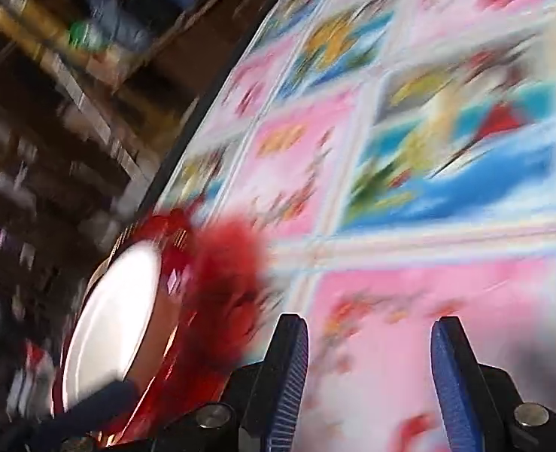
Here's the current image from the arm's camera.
Which is nearer to us in this shot, point (162, 446) or point (275, 242)?

point (162, 446)

how far is point (89, 4) from point (275, 242) in real life
Give it in cm.

202.3 cm

In this image, is point (382, 287) over 40 cm away from the camera? True or false?

false

Does the gap between the lens and point (263, 293) exceed 20 cm? True or false?

true

So how far is point (382, 287) from point (162, 446), in cm?

15.2 cm

Tell me how far it is between point (539, 275) and point (519, 50). Give it in cm.

14.2 cm

What depth does the camera see point (89, 4) at, in cm?

181.8 cm

Is point (539, 275) in front of point (519, 50), as seen from the camera? True or false?

true

